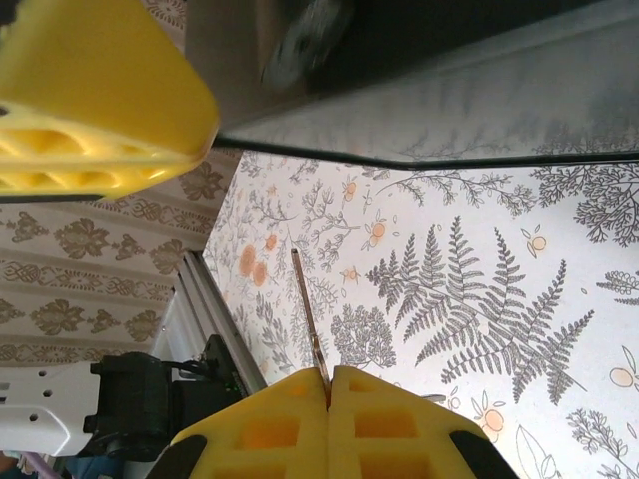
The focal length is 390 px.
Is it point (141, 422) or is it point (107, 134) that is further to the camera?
point (141, 422)

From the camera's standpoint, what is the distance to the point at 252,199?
512 millimetres

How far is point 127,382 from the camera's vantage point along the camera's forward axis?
34.9 cm

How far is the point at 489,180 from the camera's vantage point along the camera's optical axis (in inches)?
9.64

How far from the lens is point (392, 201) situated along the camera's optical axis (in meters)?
0.31

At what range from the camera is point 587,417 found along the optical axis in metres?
0.18

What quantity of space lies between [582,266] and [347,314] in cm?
17.6

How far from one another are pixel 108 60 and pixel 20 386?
0.34 meters

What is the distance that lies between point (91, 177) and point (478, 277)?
0.703 ft

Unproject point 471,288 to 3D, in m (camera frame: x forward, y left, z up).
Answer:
(0.239, -0.094, -0.030)

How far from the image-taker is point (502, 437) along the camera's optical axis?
206 mm

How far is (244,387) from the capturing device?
0.42 metres

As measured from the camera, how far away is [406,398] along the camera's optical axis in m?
0.07

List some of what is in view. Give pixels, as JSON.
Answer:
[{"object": "thin key", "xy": [307, 315]}]

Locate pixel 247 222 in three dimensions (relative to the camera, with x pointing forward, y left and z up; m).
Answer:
(0.508, 0.093, 0.022)

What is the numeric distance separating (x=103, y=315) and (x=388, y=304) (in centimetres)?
55.9

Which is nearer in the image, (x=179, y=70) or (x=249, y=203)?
(x=179, y=70)

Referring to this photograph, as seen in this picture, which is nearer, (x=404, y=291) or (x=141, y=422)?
(x=404, y=291)
